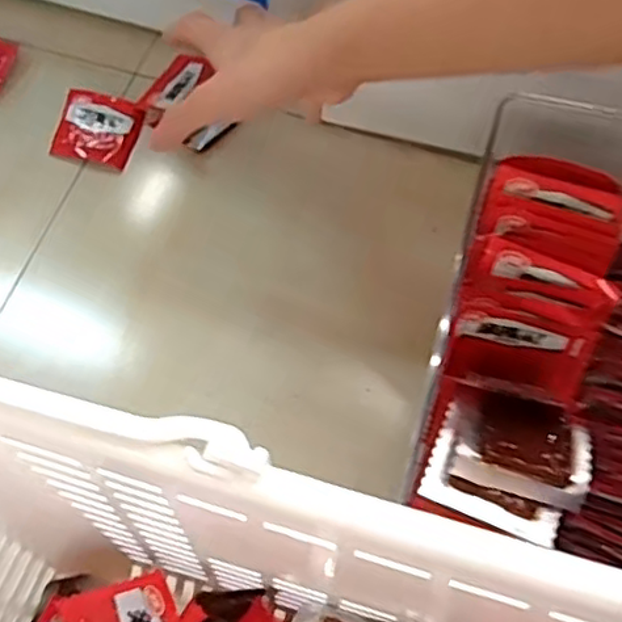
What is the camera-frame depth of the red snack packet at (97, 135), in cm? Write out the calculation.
Edge pixels: (59, 120), (138, 140)
True size across the view ≈ 6.6 cm
Apparent size = √((138 − 59)² + (140 − 120)²) = 81 px
Focal length ≈ 740 px
Distance from the camera = focal length × true size ÷ apparent size = 740 × 6.6 ÷ 81 = 60.3 cm
